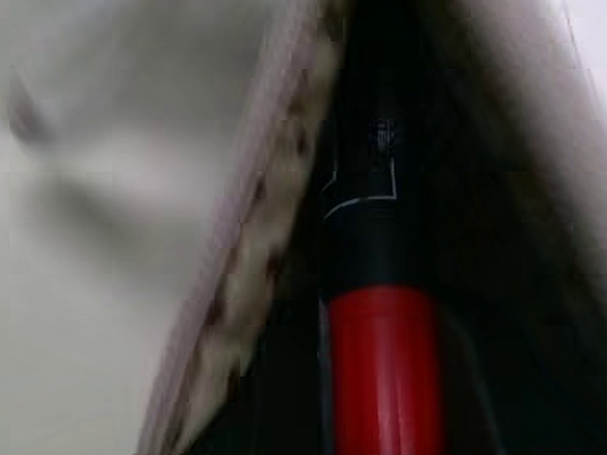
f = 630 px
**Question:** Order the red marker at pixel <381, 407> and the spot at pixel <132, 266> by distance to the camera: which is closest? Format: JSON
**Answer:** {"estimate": "red marker at pixel <381, 407>"}

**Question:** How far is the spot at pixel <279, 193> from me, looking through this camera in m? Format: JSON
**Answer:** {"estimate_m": 0.074}

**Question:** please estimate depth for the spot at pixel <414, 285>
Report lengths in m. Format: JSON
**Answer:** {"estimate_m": 0.073}

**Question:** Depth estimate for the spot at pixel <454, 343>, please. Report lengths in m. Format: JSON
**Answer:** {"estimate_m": 0.067}

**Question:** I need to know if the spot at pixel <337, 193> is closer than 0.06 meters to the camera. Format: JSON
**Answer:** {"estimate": false}

